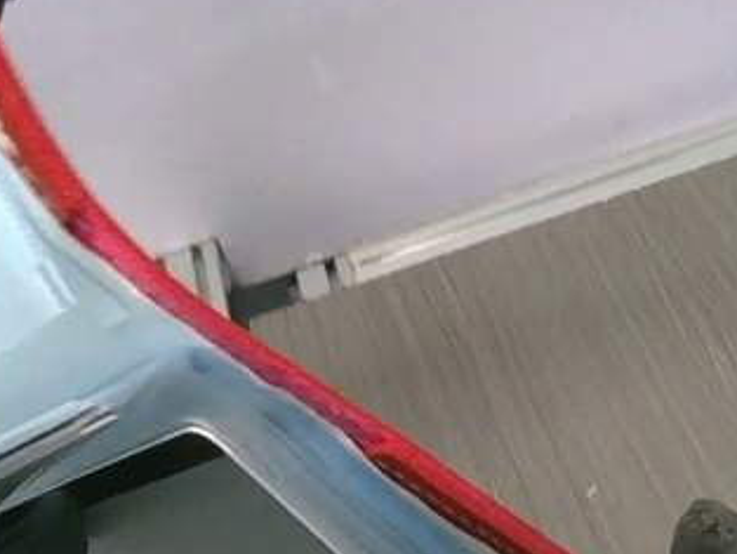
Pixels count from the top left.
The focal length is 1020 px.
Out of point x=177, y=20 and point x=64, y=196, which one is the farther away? point x=177, y=20
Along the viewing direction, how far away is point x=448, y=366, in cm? approx. 63.9cm
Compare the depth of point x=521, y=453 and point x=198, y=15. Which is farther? point x=198, y=15
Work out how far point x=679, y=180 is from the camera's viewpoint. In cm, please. approx. 70.5cm
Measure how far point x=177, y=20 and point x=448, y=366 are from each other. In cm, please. approx. 27.8cm
